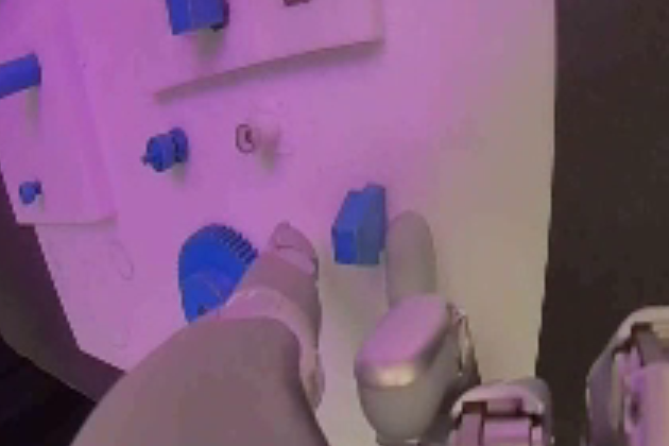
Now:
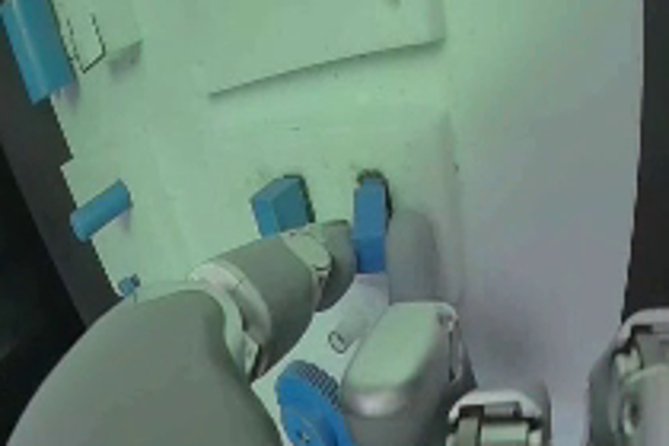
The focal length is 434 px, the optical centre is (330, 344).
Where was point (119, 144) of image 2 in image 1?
[36, 16]
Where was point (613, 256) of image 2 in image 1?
out of view
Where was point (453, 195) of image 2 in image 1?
out of view
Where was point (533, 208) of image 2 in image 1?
out of view
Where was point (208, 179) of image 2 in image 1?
[121, 19]
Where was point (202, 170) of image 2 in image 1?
[116, 12]
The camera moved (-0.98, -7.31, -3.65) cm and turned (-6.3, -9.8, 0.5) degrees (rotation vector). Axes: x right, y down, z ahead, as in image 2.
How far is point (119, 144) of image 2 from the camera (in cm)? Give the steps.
In image 1: (36, 16)
Lens distortion: too large to triangulate
Depth ~ 22.8 cm
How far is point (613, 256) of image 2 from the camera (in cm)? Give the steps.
In image 1: out of view, so can't triangulate
Depth ~ 10.3 cm
